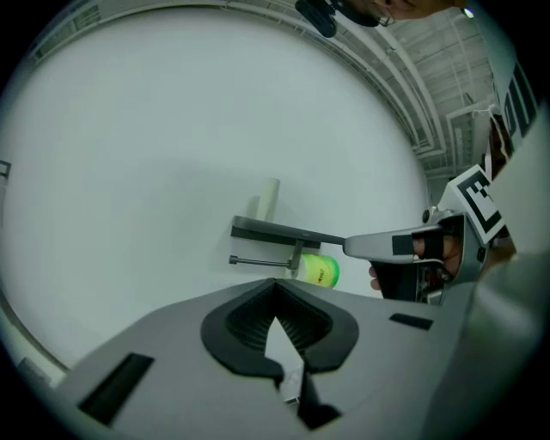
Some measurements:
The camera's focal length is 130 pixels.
The point at (251,138) — depth?
Answer: about 12.2 inches
How far does the point at (309,194) lie from the point of view of this shot?
Answer: about 14.9 inches
I'd like to know which is nearer the camera: the point at (326,268) or the point at (340,283).
Answer: the point at (326,268)
What distance is the point at (198,241) from the camera at?
Answer: about 10.3 inches
Depth of the point at (227,155) from the viewer?
Answer: about 11.3 inches
Along the viewing direction, how far away is the point at (303,265)?
Answer: about 10.3 inches
If you stretched a string from the point at (309,194) straight to the point at (303,265), how long would it be?
Answer: about 8.3 inches
